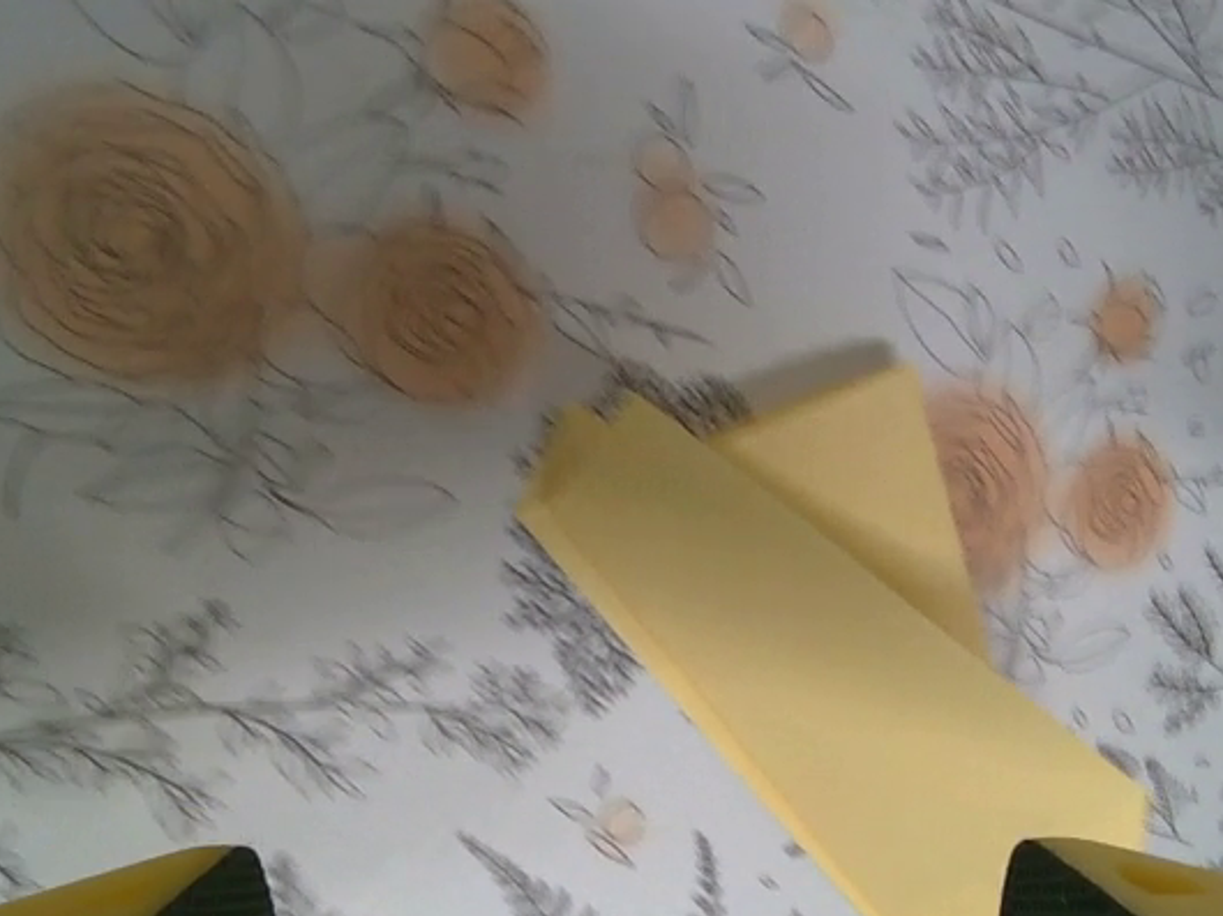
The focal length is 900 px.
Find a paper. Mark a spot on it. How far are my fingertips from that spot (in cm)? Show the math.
Where the fingertips would meet: at (634, 884), depth ≈ 9.4 cm
Paper: at (898, 760), depth ≈ 16.0 cm
Forward = object depth - fingertip depth = 16.0 - 9.4 = 6.6 cm
Right of the fingertips ≈ 4.8 cm
Down from the fingertips ≈ 0.2 cm
Distance = √(forward² + right² + down²) = √(6.6² + 4.8² + 0.2²) = 8.2 cm
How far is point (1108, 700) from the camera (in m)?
0.20
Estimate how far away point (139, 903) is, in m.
0.08
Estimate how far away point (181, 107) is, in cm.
12.3
